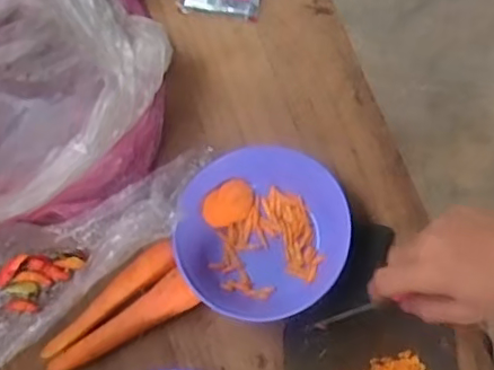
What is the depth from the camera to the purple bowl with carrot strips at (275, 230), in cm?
55.6
